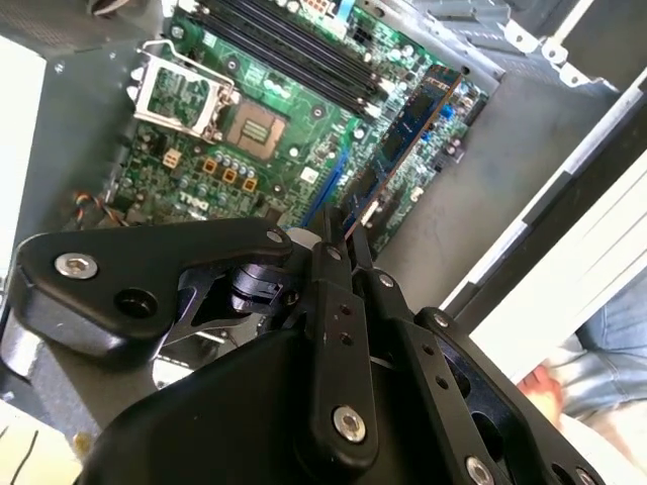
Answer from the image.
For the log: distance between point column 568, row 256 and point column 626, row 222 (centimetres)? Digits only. 6.5
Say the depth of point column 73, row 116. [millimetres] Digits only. 219
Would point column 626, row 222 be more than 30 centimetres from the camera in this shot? Yes
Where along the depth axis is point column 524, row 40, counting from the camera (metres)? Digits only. 0.177
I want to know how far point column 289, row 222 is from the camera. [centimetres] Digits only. 37.6
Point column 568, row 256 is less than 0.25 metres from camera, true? No
